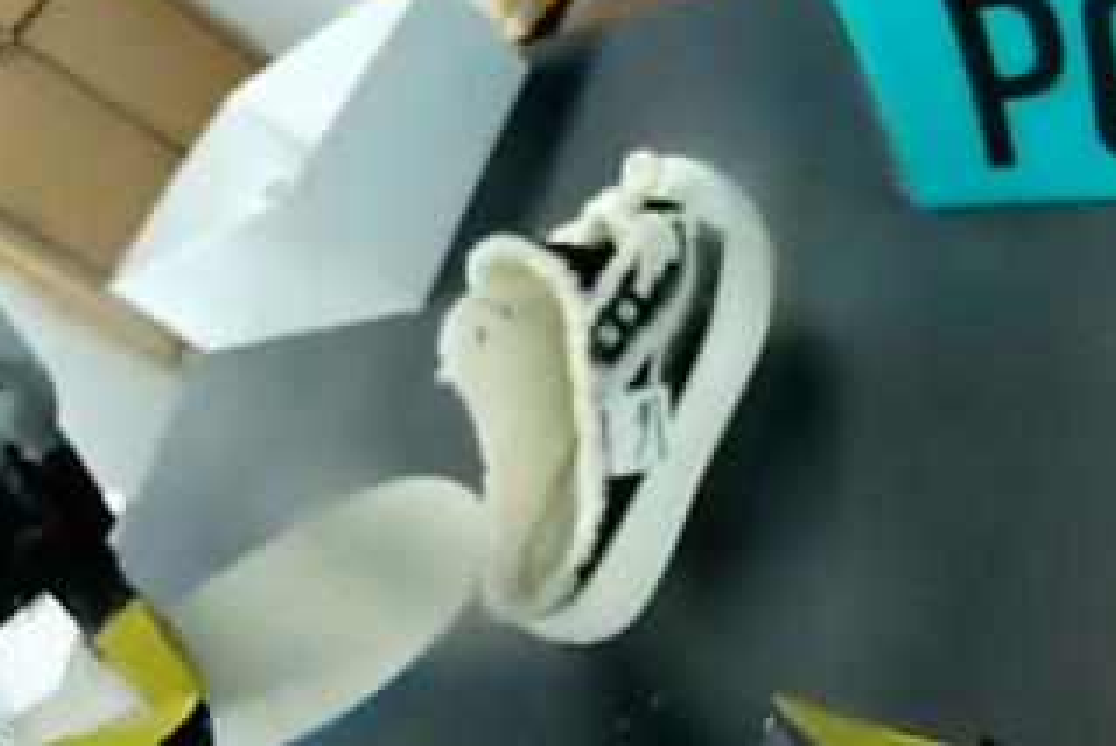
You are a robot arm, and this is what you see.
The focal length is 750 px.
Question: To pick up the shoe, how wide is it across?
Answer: 0.142 metres

